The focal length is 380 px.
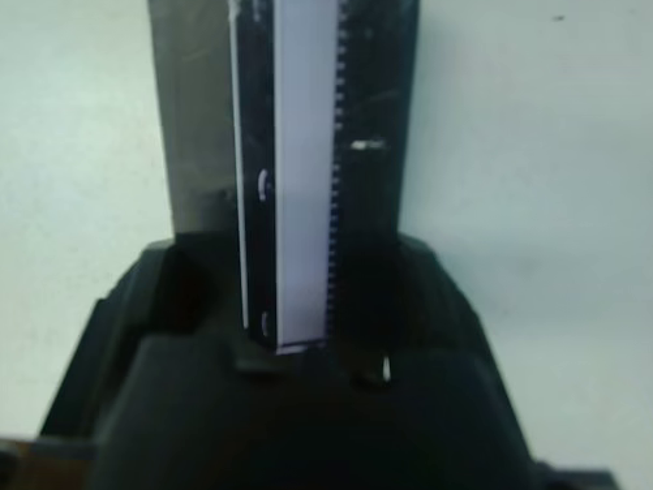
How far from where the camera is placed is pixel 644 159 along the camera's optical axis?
0.449ft

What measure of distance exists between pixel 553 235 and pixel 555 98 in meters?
0.043

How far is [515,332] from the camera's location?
0.137 m

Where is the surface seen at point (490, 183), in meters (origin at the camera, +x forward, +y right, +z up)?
(0.133, 0.053, 0.020)

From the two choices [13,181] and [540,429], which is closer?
[13,181]

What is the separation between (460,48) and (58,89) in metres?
0.125

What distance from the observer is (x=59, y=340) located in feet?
0.393

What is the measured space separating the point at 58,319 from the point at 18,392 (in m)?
0.031

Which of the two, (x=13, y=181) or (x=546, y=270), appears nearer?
(x=13, y=181)

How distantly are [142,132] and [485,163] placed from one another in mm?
110

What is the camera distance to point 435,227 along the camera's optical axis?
132 mm

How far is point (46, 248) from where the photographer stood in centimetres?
11.8

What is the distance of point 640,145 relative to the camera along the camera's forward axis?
0.136 meters

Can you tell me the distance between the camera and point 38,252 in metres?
0.117

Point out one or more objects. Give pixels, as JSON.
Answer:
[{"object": "panel", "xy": [301, 155]}]

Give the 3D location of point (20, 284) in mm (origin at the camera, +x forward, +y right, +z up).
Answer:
(117, -102, -13)

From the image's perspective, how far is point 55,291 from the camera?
11.9 centimetres
